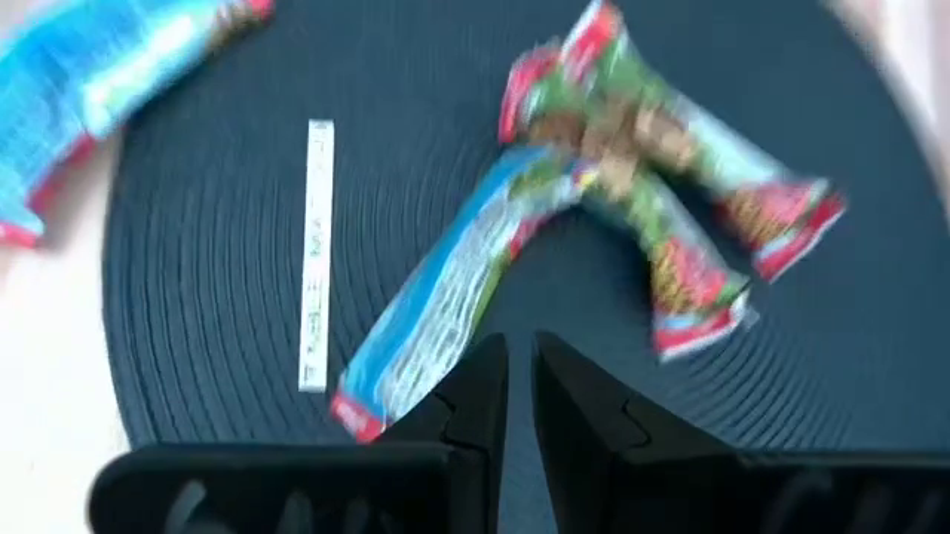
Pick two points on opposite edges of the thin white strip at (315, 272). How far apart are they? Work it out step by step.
Real span: about 9.9 cm
Opposite edges: (312, 390), (320, 122)
Span in pixels = sqrt((320 - 312)^2 + (390 - 122)^2) = 268 px
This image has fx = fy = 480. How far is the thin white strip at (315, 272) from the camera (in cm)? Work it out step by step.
Depth = focal length * real span / span in pixels = 480 * 9.9 / 268 = 17.7 cm
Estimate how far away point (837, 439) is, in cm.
20.3
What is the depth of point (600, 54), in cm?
19.4
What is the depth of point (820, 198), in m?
0.20
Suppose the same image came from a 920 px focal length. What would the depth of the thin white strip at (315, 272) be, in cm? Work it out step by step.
Depth = focal length * real span / span in pixels = 920 * 9.9 / 268 = 34.0 cm
